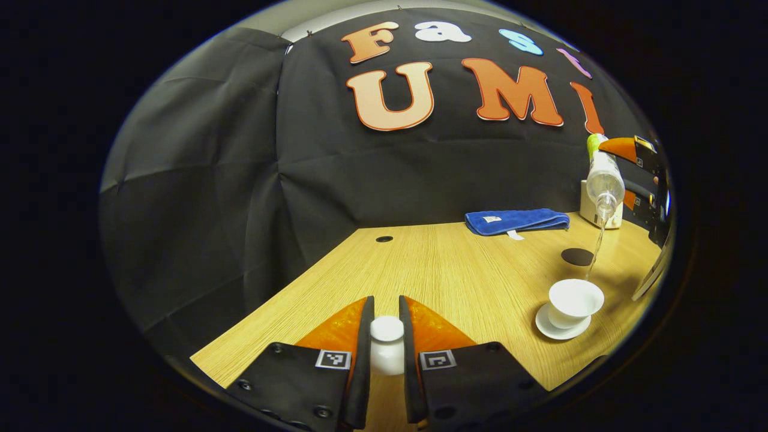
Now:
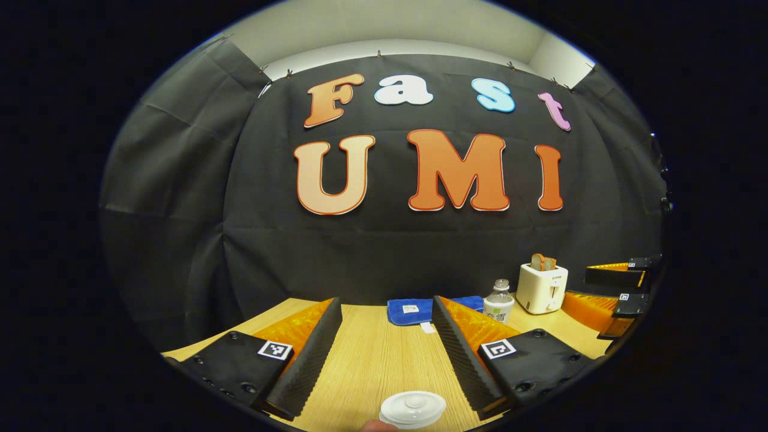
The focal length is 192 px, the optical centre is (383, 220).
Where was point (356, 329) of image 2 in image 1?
[446, 244]
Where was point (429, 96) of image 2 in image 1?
[467, 37]
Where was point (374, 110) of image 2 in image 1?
[420, 45]
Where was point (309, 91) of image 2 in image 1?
[343, 39]
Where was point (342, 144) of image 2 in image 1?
[398, 70]
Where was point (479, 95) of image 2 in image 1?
[509, 40]
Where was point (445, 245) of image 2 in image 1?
[515, 156]
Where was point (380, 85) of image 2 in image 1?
[416, 28]
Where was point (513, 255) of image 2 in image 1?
[573, 169]
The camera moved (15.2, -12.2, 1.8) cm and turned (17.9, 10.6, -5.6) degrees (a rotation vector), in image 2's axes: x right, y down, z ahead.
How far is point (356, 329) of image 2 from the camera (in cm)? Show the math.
Same point in image 1: (446, 244)
Lens distortion: too large to triangulate
Estimated depth ≈ 47.5 cm
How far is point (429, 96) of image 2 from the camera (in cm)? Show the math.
Same point in image 1: (467, 37)
Lens distortion: too large to triangulate
Estimated depth ≈ 63.3 cm
